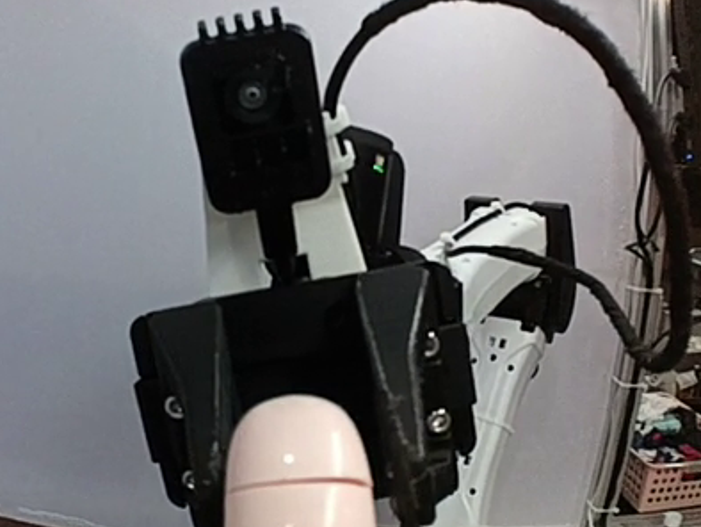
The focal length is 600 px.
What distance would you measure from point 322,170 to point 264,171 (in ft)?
0.052

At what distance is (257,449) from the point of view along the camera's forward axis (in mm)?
74

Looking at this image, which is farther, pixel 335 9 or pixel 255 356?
pixel 335 9

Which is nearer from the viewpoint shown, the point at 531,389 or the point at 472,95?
the point at 472,95

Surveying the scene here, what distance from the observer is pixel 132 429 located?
681 mm

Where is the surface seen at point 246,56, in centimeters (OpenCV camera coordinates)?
(-2.6, -5.3, 14.5)

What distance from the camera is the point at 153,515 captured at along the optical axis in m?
0.694

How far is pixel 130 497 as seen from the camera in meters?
0.691

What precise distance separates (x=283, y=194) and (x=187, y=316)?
0.137ft

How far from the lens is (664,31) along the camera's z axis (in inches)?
23.30

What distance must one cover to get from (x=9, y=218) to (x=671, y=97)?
0.734 metres

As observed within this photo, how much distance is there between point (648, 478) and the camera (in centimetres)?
73.2

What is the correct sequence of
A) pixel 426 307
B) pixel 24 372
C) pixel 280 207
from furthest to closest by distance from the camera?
pixel 24 372 > pixel 280 207 > pixel 426 307

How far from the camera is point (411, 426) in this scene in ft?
0.359

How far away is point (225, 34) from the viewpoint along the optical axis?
14.3 cm

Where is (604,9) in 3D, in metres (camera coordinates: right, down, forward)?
(0.303, -0.294, 0.621)

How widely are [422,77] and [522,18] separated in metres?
0.138

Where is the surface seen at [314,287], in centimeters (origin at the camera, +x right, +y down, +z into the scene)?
(-1.0, 0.7, 16.6)

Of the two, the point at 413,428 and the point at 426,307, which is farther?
the point at 426,307

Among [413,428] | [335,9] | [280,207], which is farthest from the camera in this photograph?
[335,9]

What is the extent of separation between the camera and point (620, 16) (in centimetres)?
62.1

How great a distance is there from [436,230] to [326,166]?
0.500m

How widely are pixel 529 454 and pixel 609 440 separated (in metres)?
0.103
